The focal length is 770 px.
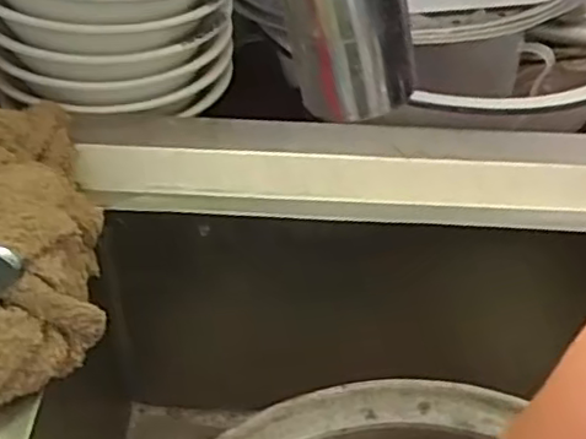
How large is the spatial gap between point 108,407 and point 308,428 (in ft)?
0.764

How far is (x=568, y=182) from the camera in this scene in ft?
1.738

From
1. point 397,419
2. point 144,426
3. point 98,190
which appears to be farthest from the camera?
point 144,426

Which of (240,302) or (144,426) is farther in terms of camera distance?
(144,426)

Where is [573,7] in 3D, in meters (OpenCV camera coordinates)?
(0.223, -0.169, 0.623)

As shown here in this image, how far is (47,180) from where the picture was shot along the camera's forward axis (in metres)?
0.427

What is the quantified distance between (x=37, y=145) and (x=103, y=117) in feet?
0.266

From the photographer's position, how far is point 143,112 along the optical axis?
572 millimetres

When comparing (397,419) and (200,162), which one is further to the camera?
(200,162)

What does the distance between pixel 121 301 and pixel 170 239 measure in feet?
0.244

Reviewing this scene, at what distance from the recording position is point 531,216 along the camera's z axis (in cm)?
51.3

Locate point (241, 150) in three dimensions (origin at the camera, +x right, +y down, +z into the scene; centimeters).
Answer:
(-3.6, -4.8, 53.0)

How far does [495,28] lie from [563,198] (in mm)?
148

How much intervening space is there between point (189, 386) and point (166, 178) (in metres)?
0.193

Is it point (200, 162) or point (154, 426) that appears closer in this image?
point (200, 162)

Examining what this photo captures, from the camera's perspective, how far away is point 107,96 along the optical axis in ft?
1.840

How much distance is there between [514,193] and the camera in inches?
20.60

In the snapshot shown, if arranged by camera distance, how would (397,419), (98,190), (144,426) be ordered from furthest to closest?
(144,426), (98,190), (397,419)

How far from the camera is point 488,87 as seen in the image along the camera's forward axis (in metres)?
0.675

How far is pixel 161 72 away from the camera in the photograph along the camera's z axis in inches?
21.99

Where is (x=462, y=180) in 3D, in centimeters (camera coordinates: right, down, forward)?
(11.4, -2.6, 52.3)

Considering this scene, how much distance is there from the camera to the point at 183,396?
0.632 meters

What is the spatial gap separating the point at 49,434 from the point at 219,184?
0.867 ft
